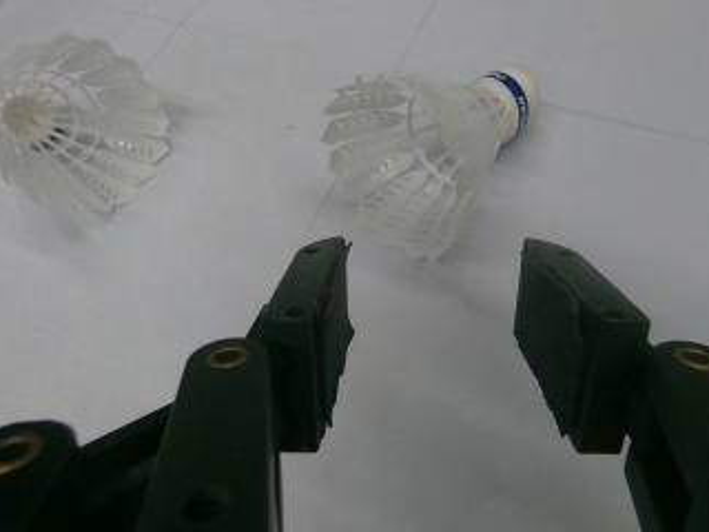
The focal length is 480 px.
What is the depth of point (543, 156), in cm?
18.8
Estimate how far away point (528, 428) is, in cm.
14.5
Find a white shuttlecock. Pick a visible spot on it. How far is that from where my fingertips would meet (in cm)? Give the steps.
Where the fingertips would meet: pixel (433, 293), depth ≈ 11.2 cm
White shuttlecock: pixel (74, 120), depth ≈ 20.5 cm
Forward = object depth − fingertip depth = 20.5 − 11.2 = 9.3 cm
Right of the fingertips ≈ -14.7 cm
Down from the fingertips ≈ -6.9 cm
Total distance = √(forward² + right² + down²) = √(9.3² + (-14.7)² + (-6.9)²) = 18.7 cm
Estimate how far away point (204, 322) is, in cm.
17.0
